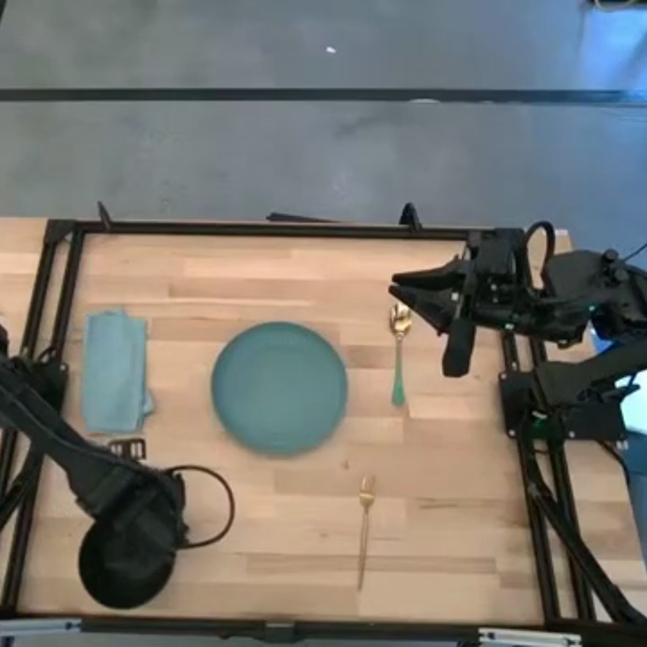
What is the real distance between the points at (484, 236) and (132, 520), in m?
0.547
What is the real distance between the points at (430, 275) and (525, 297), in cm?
10.6
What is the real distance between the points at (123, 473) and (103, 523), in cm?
6.6
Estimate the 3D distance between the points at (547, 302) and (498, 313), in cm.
5.4
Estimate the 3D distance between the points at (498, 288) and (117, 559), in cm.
61.1
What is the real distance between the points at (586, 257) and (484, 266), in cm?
9.4
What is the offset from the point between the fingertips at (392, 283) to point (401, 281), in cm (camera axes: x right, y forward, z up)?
1.2, 0.5, 0.3
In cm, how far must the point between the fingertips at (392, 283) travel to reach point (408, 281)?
2.0
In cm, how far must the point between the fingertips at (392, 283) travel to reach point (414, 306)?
3.8
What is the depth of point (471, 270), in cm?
65.6
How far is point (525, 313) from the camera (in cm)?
62.1
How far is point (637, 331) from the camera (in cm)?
61.0
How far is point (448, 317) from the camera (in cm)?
63.2
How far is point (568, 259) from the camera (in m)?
0.555
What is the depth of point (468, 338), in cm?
58.8
